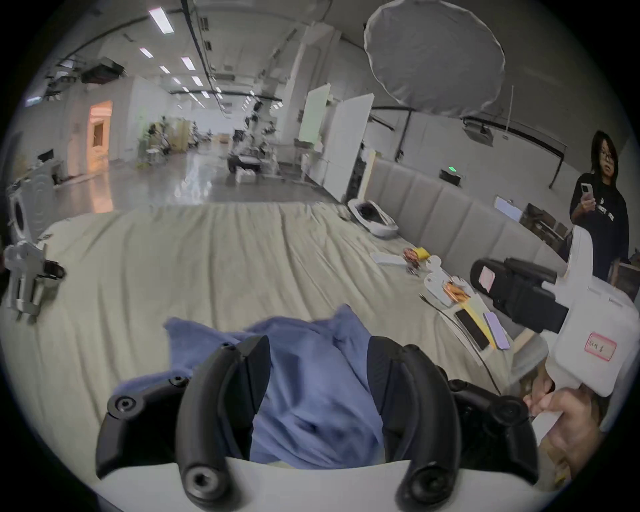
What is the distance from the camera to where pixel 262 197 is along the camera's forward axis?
2413 mm

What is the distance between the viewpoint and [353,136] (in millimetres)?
2461

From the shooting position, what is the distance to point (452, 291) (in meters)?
0.548

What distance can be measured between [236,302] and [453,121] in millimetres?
7919

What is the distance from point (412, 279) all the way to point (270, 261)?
1.448ft

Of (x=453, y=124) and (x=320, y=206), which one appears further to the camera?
(x=453, y=124)

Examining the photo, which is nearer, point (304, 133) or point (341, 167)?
point (341, 167)

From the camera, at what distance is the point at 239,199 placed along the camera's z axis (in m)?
2.208

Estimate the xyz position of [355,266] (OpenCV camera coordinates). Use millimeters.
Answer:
(106, 27, 551)

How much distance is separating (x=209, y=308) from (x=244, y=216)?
437 millimetres

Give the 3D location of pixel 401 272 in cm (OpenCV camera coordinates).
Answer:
(26.7, 5.1, 58.5)

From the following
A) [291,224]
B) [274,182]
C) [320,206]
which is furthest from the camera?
[274,182]

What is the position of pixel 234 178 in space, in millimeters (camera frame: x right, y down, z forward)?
(-1572, -1449, 3060)

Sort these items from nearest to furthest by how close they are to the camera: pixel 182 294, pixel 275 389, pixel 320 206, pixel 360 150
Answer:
pixel 275 389 < pixel 182 294 < pixel 320 206 < pixel 360 150

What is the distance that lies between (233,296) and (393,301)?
1.243 ft

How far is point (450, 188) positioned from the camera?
68.2cm

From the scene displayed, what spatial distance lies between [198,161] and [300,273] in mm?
5182

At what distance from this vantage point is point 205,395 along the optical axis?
45 millimetres

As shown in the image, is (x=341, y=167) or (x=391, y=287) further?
(x=341, y=167)

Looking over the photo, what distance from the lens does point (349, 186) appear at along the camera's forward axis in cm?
268.7

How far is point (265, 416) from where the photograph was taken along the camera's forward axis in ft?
0.615

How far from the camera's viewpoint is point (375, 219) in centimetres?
89.2

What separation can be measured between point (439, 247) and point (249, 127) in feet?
12.457
